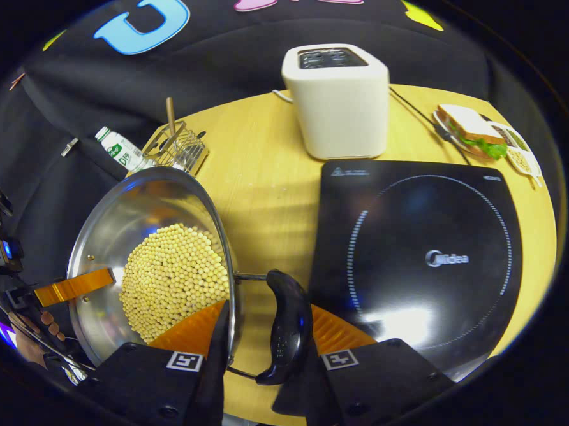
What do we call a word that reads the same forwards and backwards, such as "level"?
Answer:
It is called a palindrome.
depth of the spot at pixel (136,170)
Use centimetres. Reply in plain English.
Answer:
The spot at pixel (136,170) appears at a camera distance of 40.8 centimetres.
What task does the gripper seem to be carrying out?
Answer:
It seems to be handling a pot by its handle, perhaps to move it.
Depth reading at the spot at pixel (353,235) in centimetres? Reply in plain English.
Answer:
The spot at pixel (353,235) is at a depth of 19.9 centimetres.
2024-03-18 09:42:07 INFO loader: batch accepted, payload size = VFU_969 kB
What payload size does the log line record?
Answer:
The log line records a payload size of VFU_969 kB.
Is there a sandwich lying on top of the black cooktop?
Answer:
No, the sandwich is beside the cooktop, not on it.
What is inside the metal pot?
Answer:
A pile of small, round, pale yellow beans or similar pieces is inside the pot.
